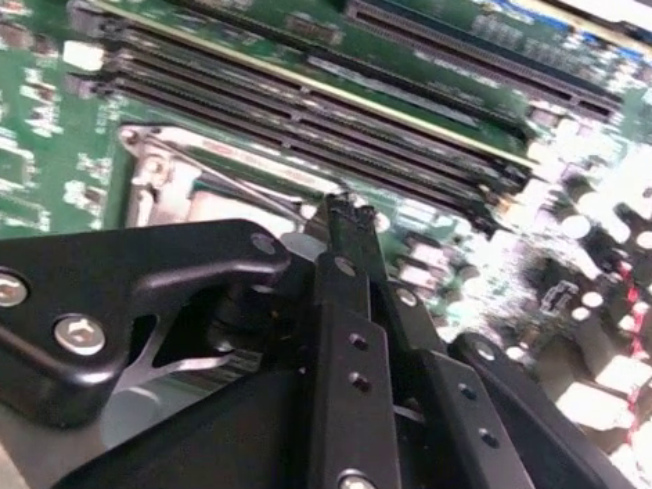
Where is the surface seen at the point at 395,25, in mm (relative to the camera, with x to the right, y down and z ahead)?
(20, -65, 165)

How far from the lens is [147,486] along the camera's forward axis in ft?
0.19

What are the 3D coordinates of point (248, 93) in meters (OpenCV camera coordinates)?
(-0.026, -0.050, 0.182)

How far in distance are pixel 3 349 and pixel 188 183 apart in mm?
138

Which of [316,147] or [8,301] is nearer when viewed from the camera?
[8,301]

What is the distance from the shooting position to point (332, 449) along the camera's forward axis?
0.07 meters

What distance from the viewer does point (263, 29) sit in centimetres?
17.2

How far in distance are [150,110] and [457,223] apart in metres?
0.12

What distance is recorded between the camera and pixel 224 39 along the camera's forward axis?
6.04 inches

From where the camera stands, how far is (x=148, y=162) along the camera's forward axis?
0.638ft

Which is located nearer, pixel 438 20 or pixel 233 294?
pixel 233 294

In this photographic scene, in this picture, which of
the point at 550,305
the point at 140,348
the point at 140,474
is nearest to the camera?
the point at 140,474

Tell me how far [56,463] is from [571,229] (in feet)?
0.59

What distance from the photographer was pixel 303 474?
2.50 inches

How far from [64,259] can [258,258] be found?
1.45 inches

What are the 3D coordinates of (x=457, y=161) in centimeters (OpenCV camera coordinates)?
(4.5, -2.9, 19.2)

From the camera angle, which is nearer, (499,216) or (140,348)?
(140,348)

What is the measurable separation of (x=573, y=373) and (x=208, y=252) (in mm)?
166

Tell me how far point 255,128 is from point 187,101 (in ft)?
0.08

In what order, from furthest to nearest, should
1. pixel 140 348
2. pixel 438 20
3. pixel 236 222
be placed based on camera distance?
pixel 438 20
pixel 236 222
pixel 140 348

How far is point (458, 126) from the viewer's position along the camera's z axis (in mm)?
162

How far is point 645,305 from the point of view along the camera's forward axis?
20.3 centimetres

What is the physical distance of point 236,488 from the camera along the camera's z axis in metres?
0.06
